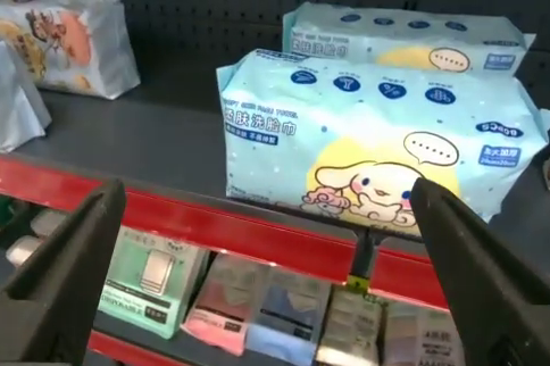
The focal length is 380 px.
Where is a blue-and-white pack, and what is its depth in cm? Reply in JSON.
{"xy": [343, 129], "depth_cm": 24.1}
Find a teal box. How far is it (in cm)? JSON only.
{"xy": [156, 265], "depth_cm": 67.4}
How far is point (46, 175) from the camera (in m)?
0.381
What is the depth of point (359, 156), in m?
0.246
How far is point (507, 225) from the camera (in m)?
0.288
